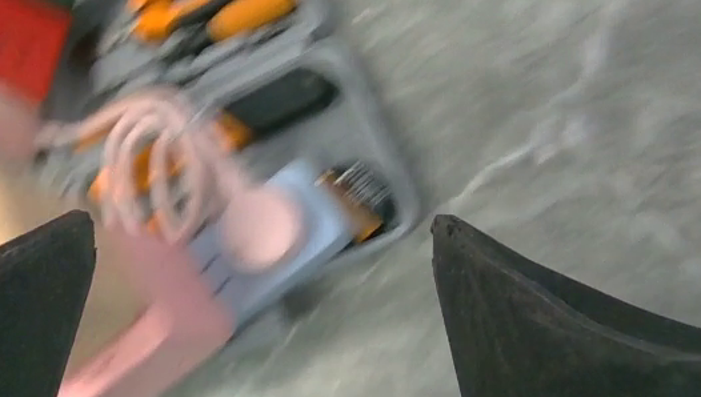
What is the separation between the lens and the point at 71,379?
21.3 cm

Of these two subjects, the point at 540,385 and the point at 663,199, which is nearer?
the point at 540,385

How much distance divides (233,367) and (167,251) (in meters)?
0.097

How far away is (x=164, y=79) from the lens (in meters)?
0.363

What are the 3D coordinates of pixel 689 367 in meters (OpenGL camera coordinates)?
(0.032, -0.016, -0.059)

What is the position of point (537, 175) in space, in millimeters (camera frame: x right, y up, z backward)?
(91, 12, -299)

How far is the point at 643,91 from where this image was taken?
0.295 m

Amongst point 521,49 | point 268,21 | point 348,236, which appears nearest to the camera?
point 348,236

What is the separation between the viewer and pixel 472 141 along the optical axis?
0.312 metres

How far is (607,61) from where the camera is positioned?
303 millimetres

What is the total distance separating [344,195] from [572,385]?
0.224m

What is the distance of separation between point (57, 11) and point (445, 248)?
322 millimetres

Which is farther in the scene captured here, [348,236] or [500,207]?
[500,207]

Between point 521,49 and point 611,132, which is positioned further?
point 521,49

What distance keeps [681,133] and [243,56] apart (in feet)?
0.765

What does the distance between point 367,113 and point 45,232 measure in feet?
0.760

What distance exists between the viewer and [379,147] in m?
0.323

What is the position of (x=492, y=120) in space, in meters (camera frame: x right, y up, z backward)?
(0.073, 0.041, -0.312)

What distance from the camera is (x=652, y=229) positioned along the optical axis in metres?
0.280

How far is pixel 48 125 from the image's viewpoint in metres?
0.375

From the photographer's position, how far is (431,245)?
30.5 centimetres

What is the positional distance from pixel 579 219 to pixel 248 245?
0.157 m

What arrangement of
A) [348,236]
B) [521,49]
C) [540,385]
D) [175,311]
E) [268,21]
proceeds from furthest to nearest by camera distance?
[268,21], [521,49], [348,236], [175,311], [540,385]
